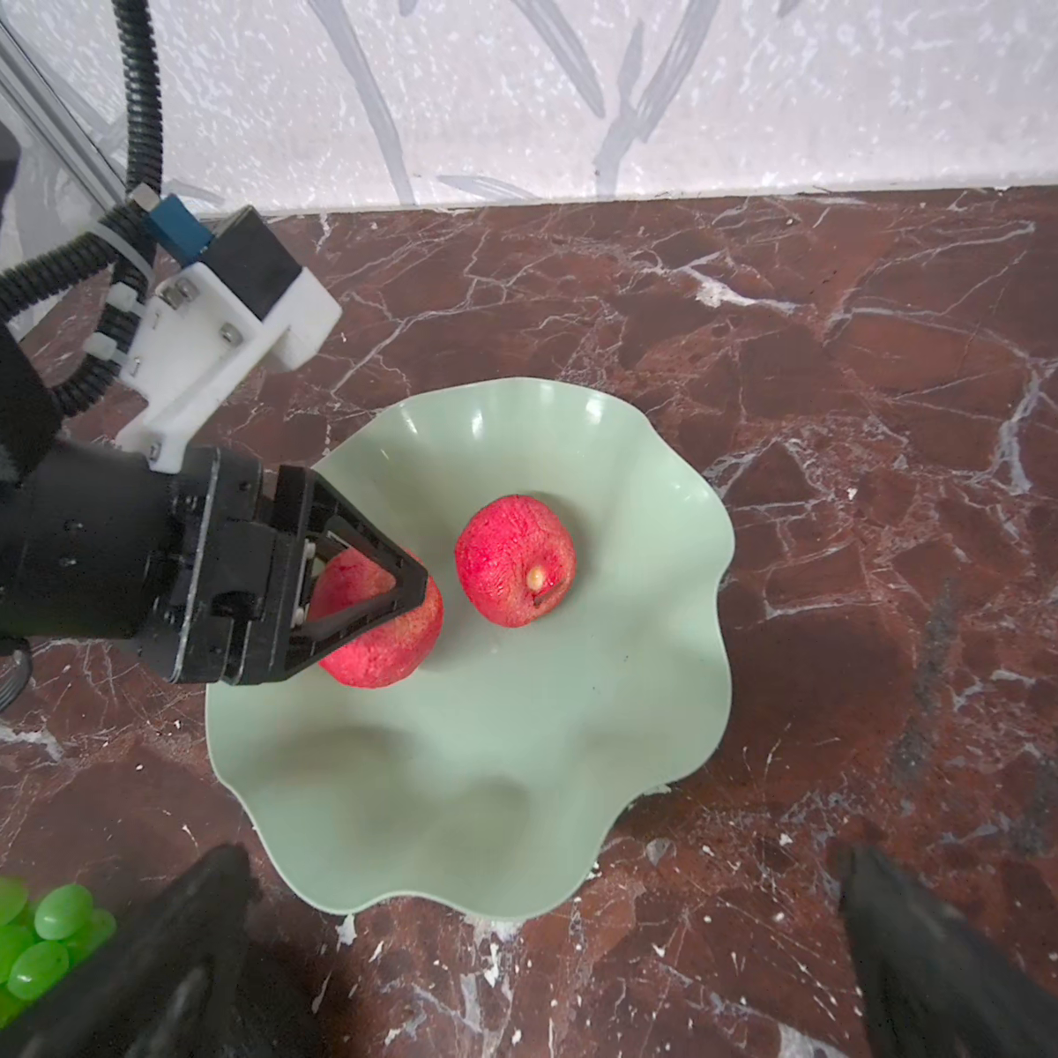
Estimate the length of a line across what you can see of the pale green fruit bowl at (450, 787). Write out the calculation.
Physical size: about 21.0 cm
Opposite edges: (268, 852), (674, 451)
Size in the image = sqrt((674 - 268)^2 + (852 - 451)^2) = 571 px
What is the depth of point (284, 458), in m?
0.414
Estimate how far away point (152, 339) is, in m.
0.190
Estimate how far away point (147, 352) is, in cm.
19.0
